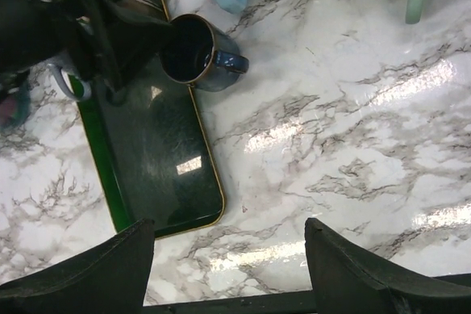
In gripper-forward terms, how far away is the navy mug from the tips (mm)?

I'd say 263 millimeters.

How far sideways must you move the gripper to be aligned with the navy mug (mm)?

Just about 38 millimeters left.

